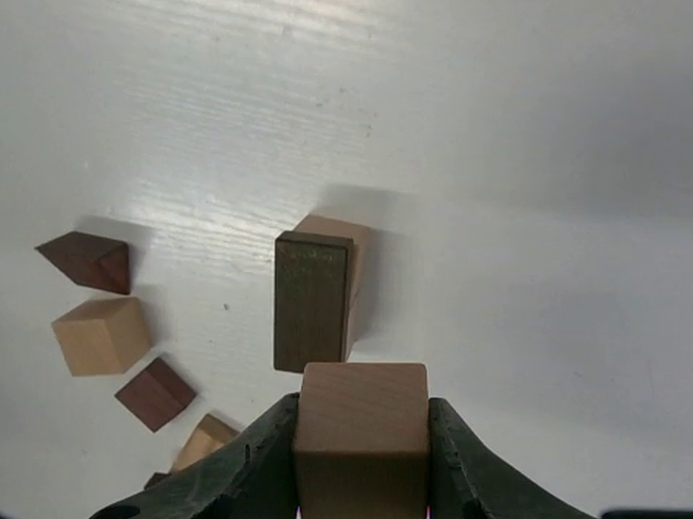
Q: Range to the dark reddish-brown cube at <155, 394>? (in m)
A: 0.301m
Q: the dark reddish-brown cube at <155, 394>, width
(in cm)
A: 3.1cm
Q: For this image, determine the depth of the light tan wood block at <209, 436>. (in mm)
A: 311mm
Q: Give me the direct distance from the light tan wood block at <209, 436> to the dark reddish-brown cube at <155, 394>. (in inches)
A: 1.4in
